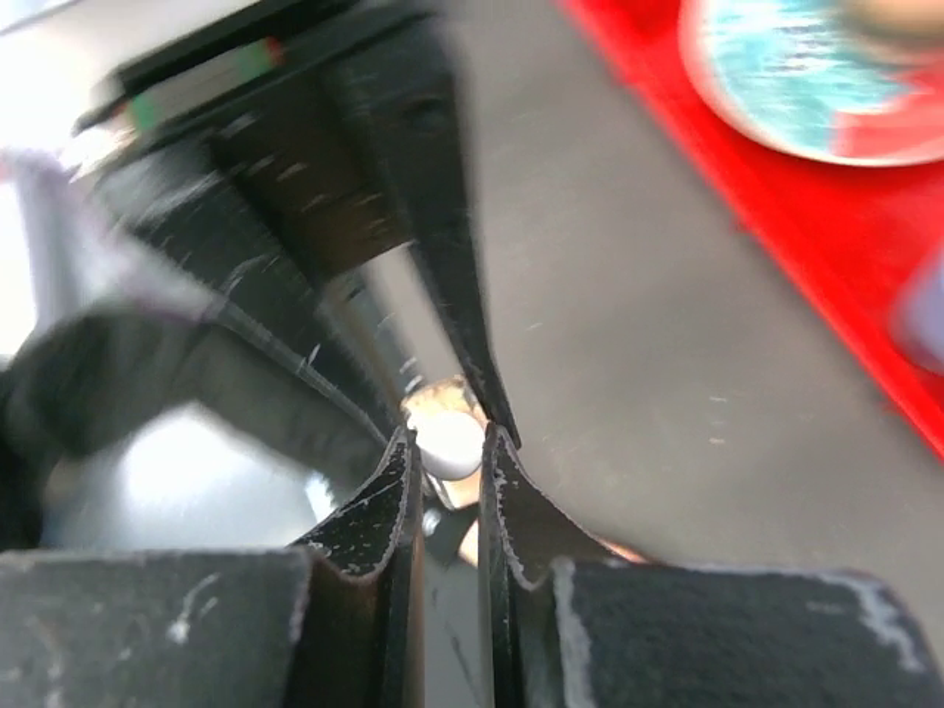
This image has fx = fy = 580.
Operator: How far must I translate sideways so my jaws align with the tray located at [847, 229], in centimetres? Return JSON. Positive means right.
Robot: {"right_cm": 25.2}
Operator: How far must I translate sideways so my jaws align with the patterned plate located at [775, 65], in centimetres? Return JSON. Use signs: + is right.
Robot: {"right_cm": 21.3}
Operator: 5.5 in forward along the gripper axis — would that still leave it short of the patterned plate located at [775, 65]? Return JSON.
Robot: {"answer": true}
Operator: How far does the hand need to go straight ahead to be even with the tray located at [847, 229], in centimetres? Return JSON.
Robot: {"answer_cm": 22.7}
